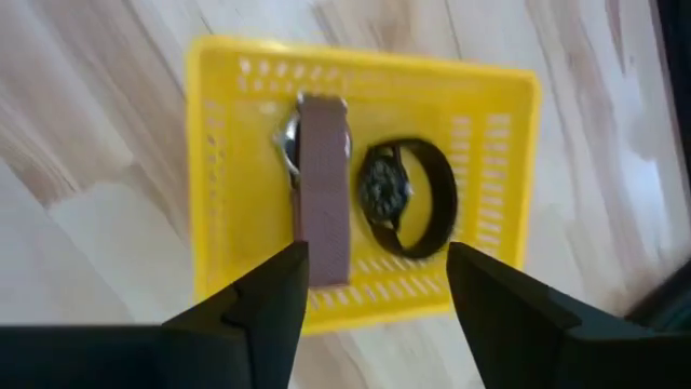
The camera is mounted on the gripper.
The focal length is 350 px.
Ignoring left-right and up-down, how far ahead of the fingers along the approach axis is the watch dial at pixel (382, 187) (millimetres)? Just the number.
80
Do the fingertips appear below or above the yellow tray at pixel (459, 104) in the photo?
below
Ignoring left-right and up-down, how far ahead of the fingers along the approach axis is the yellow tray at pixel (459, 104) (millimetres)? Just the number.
104
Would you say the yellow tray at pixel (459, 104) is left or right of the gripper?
right
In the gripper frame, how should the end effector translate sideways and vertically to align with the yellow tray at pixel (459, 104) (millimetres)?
right: 52 / up: 35
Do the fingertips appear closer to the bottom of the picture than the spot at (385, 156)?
yes
